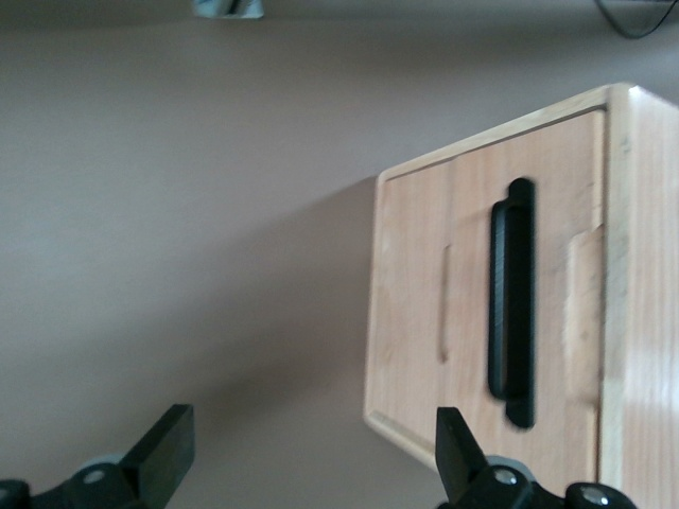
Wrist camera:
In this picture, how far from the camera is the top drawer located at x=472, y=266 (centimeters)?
around 37.0 cm
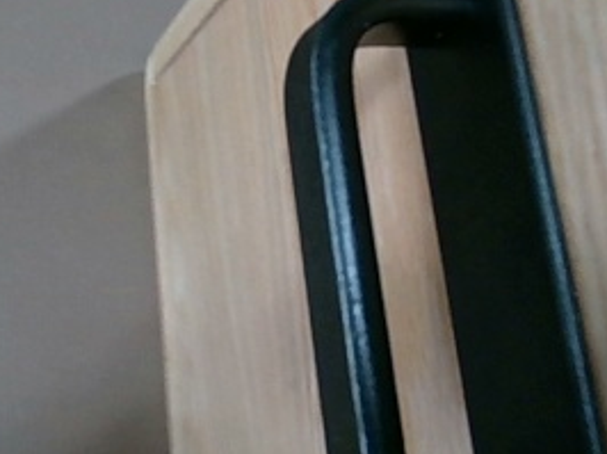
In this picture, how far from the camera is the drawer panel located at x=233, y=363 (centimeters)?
around 28.2 cm
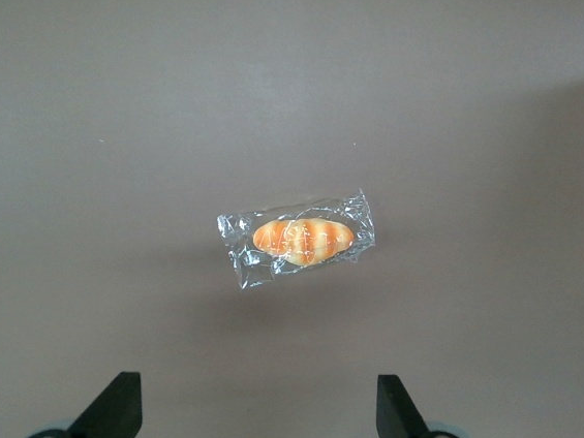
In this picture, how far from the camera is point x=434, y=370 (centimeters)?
around 58.5 cm
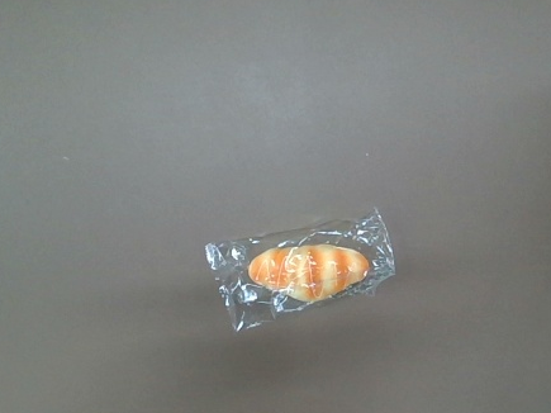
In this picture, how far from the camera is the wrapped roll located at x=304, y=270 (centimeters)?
around 52.0 cm
